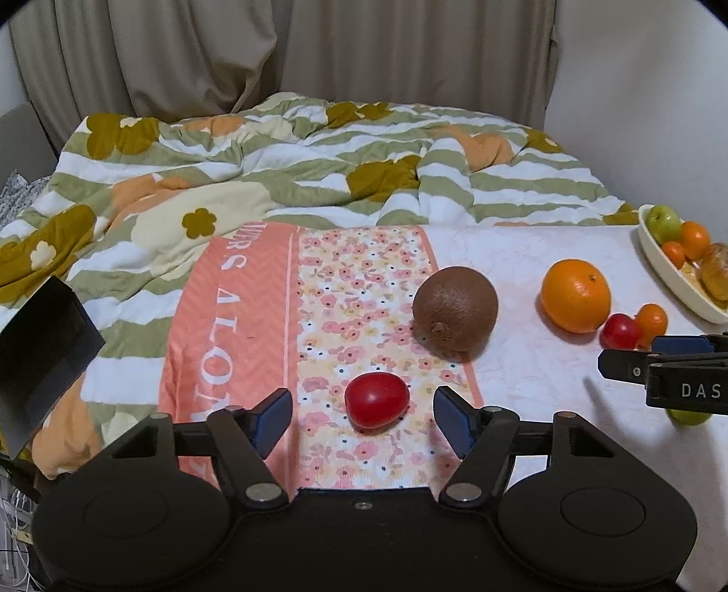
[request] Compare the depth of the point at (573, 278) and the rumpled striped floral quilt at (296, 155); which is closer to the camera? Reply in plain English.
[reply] Comparing the point at (573, 278) with the rumpled striped floral quilt at (296, 155), the nearer to the camera is the point at (573, 278).
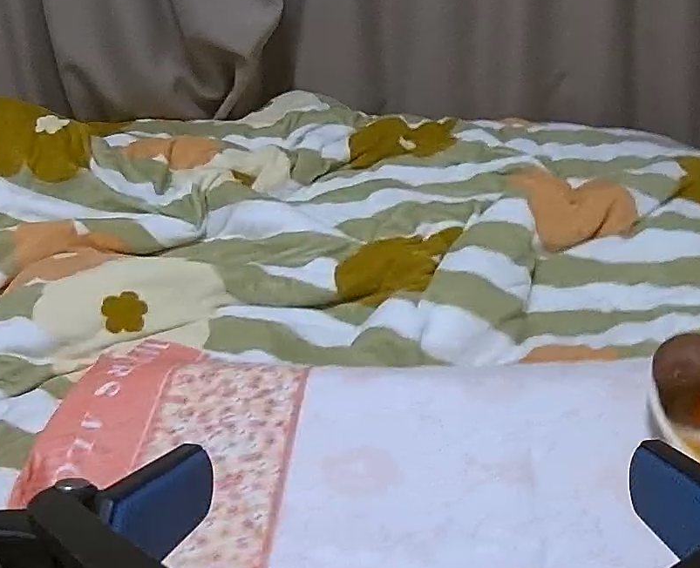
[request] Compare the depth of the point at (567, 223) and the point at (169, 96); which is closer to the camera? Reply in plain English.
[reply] Comparing the point at (567, 223) with the point at (169, 96), the nearer to the camera is the point at (567, 223).
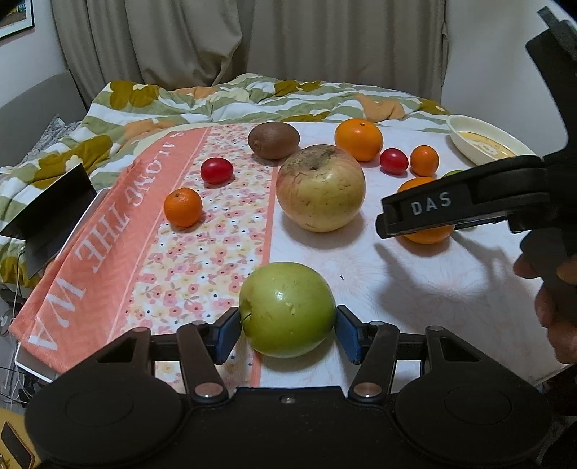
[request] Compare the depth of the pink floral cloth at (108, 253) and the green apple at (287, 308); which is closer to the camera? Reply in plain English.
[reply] Comparing the pink floral cloth at (108, 253) with the green apple at (287, 308), the nearer to the camera is the green apple.
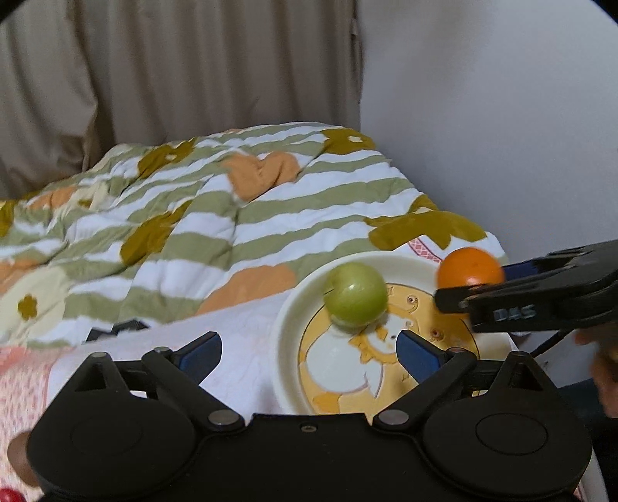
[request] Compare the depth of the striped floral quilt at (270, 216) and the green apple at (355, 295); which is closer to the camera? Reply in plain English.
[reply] Comparing the striped floral quilt at (270, 216) with the green apple at (355, 295), the nearer to the camera is the green apple.
